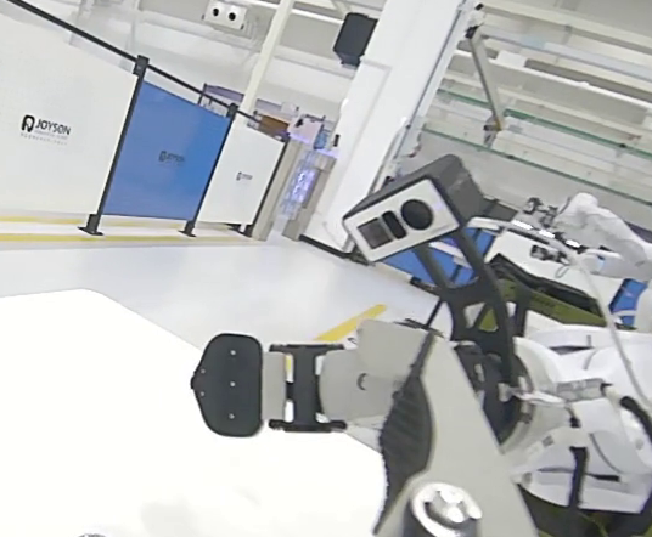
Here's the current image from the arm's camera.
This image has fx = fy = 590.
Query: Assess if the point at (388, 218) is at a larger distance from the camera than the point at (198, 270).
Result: no
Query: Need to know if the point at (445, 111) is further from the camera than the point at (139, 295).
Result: yes
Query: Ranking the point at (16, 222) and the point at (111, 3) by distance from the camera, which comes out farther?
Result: the point at (111, 3)
